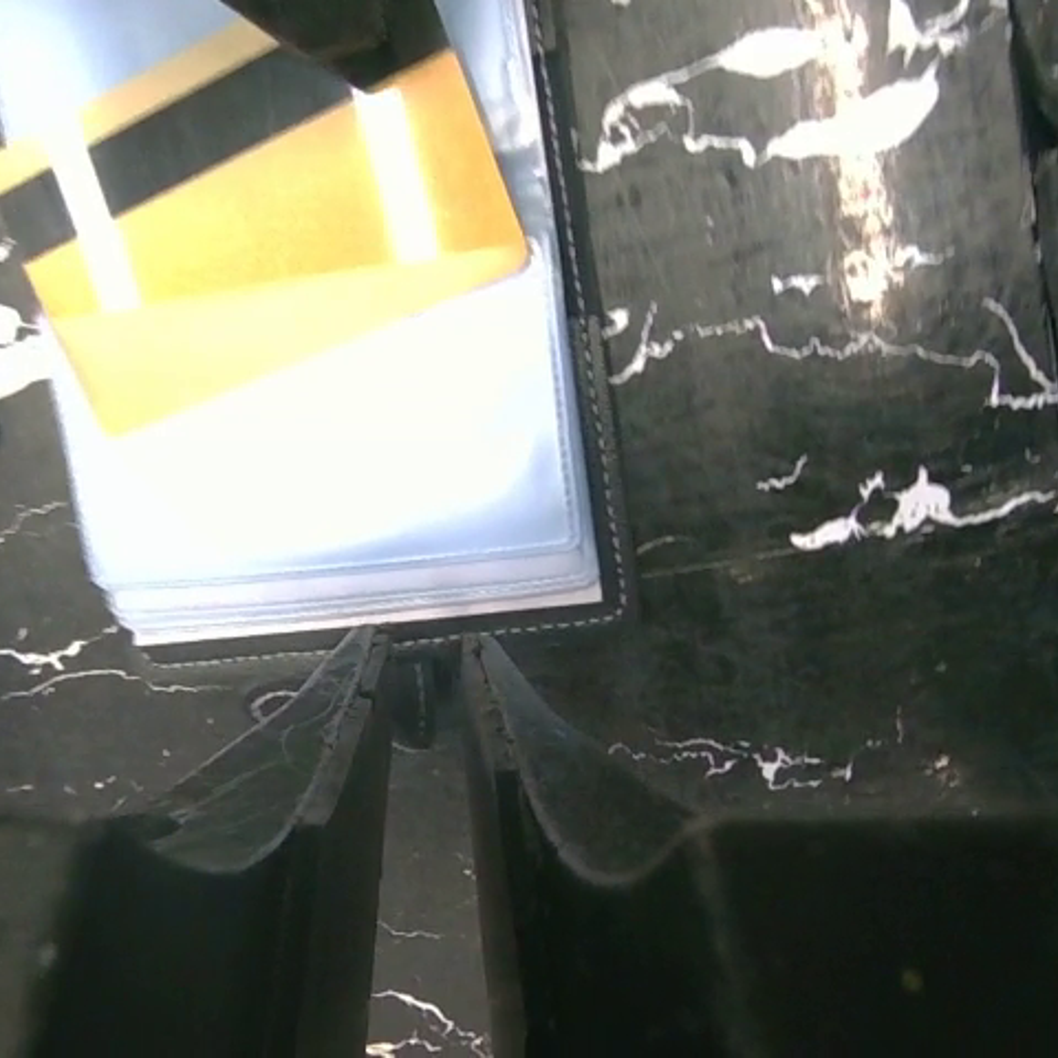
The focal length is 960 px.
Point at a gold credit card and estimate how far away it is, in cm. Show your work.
Position in the image: (256, 208)
Edge pixels: (37, 288), (474, 106)
Size in pixels = √((474 − 37)² + (288 − 106)²) = 473 px
Physical size ≈ 8.4 cm
Depth = focal length × physical size / size in pixels = 960 × 8.4 / 473 = 17.0 cm
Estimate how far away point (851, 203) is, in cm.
15.5
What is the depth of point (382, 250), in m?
0.159
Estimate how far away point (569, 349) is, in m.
0.161
